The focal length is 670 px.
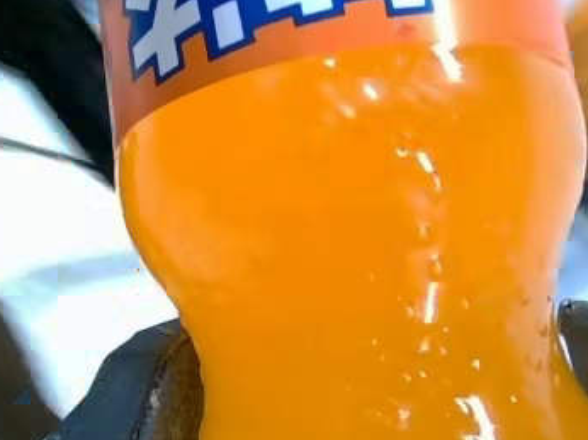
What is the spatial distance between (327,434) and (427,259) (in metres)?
0.022

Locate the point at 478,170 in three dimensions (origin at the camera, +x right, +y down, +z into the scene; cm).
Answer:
(2.0, -0.5, 7.4)

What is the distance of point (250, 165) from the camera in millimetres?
75

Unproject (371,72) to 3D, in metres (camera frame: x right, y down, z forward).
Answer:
(0.008, -0.016, 0.072)

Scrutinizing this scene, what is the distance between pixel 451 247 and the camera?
0.072m

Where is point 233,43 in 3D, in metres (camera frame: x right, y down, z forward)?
(-0.006, -0.019, 0.074)

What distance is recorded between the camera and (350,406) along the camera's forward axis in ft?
0.237

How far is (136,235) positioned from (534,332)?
0.165 ft

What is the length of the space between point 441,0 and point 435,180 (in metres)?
0.020

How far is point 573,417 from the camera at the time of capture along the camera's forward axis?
0.239 ft

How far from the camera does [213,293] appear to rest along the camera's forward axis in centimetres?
7.9

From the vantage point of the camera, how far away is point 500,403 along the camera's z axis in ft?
0.232

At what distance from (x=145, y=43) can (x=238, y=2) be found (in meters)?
0.014

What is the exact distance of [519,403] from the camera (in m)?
0.071

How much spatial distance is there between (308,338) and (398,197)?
19 millimetres

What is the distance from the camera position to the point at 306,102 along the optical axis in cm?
7.2

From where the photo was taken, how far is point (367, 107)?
0.236 feet
